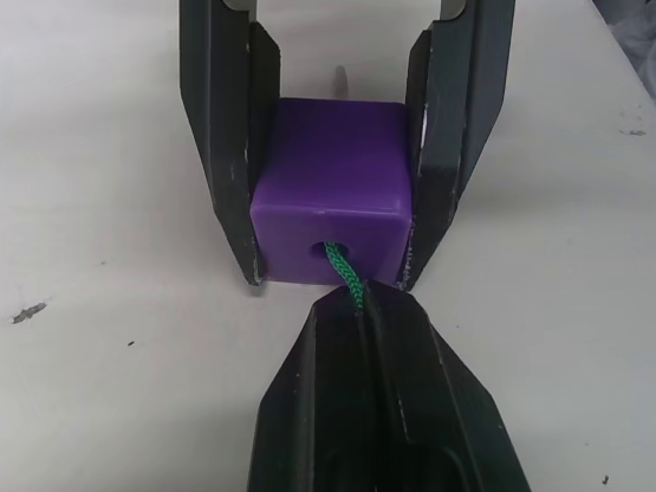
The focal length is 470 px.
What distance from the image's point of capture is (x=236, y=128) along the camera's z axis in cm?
8.7

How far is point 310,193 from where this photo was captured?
87 mm

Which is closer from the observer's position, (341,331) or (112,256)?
(341,331)

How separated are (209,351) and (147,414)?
17 mm

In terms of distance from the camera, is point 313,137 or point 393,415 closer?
point 393,415

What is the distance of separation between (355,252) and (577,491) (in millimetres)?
60

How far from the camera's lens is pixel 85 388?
9.5 cm

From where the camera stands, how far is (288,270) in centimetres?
10.2

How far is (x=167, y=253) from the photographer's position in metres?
0.110

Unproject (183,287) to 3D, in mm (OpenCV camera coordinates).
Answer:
(-33, 10, 106)

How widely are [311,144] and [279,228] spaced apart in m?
0.019

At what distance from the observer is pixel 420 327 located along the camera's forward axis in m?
0.074

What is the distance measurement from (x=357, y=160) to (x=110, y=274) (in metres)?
0.064

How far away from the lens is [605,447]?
0.087 m

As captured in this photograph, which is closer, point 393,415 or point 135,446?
point 393,415

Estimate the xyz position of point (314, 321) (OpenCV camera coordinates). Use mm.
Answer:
(-2, 12, 76)

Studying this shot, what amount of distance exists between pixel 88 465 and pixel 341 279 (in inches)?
2.45

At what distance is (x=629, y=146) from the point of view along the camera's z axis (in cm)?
12.7

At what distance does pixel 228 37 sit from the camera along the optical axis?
8.3 cm

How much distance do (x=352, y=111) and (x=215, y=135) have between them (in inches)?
1.19

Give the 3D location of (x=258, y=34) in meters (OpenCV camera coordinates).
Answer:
(-0.013, -0.040, 0.088)
